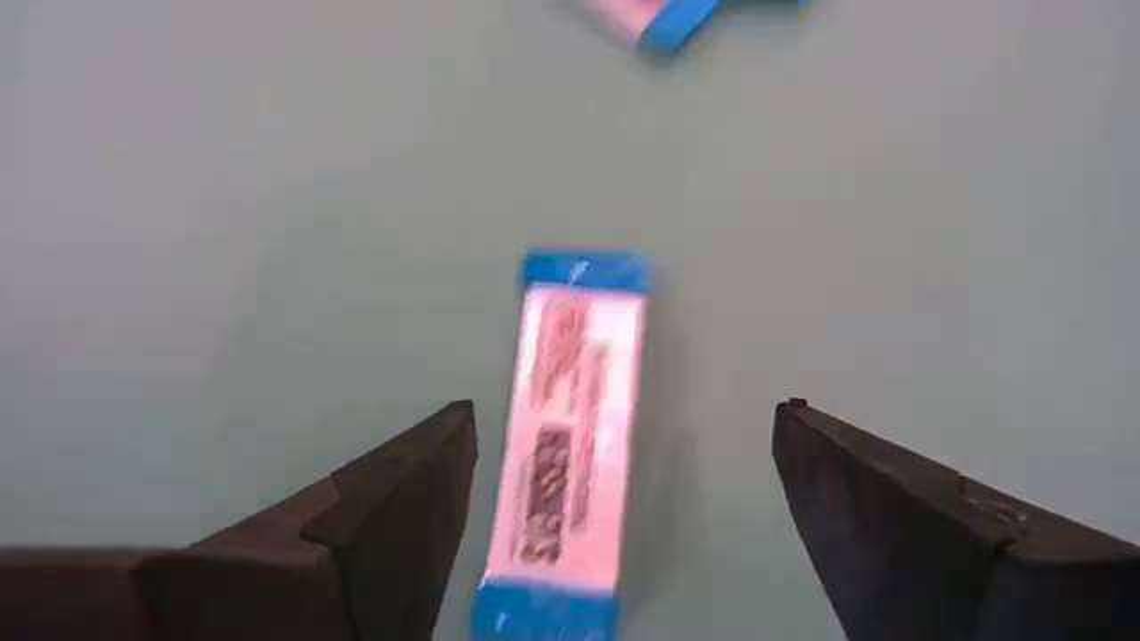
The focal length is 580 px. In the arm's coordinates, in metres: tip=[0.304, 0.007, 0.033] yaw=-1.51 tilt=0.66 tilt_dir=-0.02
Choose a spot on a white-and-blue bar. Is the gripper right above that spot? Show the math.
White-and-blue bar: at (567, 437)
Spot straight below the gripper: (610, 445)
Error right in the image ≈ -0.011 m
Error up in the image ≈ 0.002 m
Image right, in the arm's axes = (cos(yaw), sin(yaw)) = (cos(-1.51), sin(-1.51)) = (0.061, -0.998)
Image up, in the arm's axes = (-sin(yaw), cos(yaw)) = (0.998, 0.061)
Move = error right × image right + error up × image up = -0.011 × (0.061, -0.998) + 0.002 × (0.998, 0.061) = (0.001, 0.011) m
Goal = tip + move = (0.304, 0.007) + (0.001, 0.011) = (0.305, 0.018) m
Length of the move = √(0.001² + 0.011²) = 0.011 m
Lined up (within 0.02 m)? 0.011 < 0.02, so yes
